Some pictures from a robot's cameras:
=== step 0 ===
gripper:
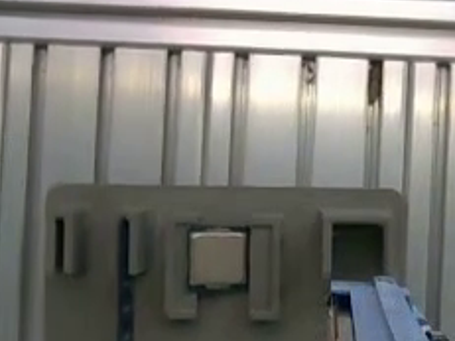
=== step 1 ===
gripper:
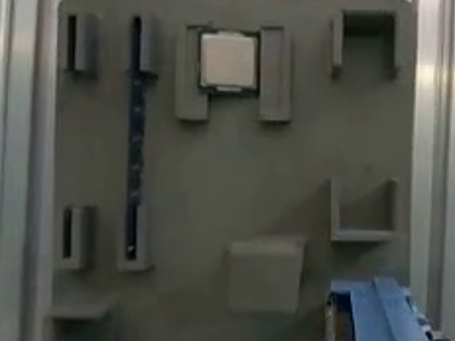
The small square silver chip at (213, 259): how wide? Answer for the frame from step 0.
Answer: 3.1 cm
